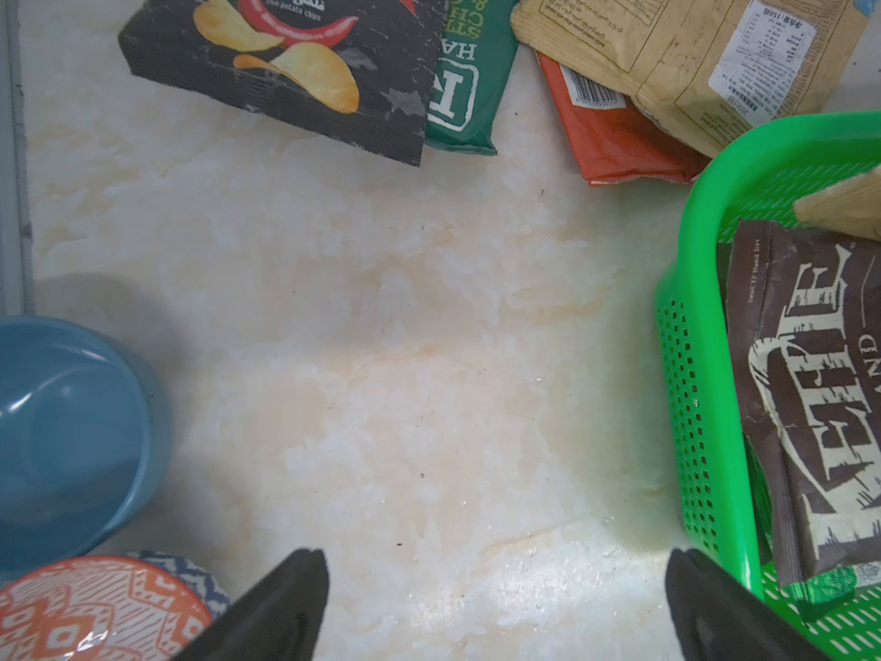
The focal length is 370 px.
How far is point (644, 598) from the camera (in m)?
0.242
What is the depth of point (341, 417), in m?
0.228
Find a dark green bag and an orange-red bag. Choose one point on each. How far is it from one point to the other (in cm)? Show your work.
Dark green bag: at (478, 44), depth ~ 24.7 cm
Orange-red bag: at (621, 147), depth ~ 24.3 cm
Difference across the image ~ 11.6 cm
Depth difference = 24.7 - 24.3 = 0.4 cm
Straight-line distance = sqrt(difference across the image**2 + depth difference**2) = sqrt(11.6**2 + 0.4**2) = 11.6 cm
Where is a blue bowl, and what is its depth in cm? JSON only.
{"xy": [56, 402], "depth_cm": 20.5}
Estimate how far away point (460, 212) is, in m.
0.246
